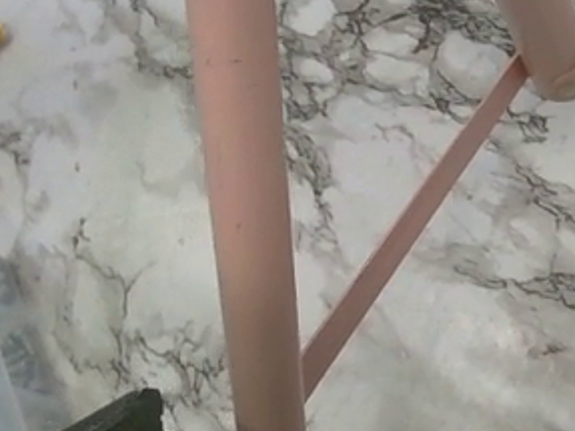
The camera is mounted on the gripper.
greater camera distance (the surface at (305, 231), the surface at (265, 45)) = the surface at (305, 231)
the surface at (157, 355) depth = 13.2 inches
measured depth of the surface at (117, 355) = 13.7 inches
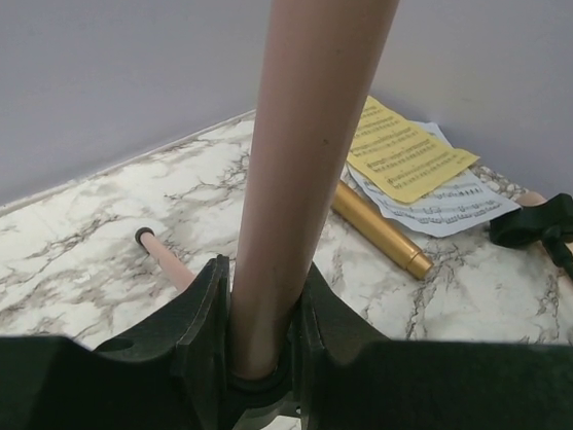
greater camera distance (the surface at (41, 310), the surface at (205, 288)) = the surface at (41, 310)
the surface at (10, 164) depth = 17.0 inches
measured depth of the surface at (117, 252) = 16.8 inches
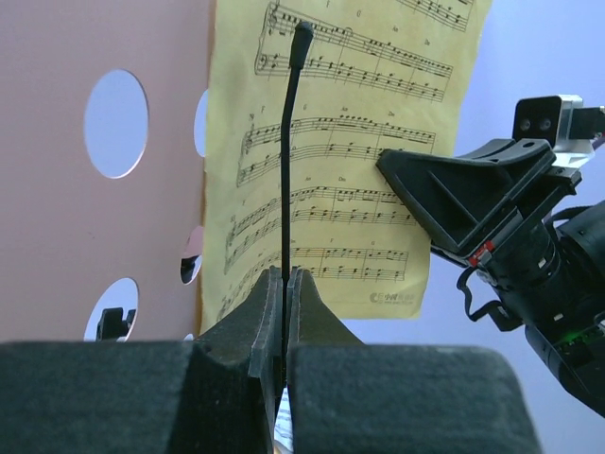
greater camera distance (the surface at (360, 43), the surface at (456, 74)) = the surface at (456, 74)
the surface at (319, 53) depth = 7.2 inches
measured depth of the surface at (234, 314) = 3.8 inches
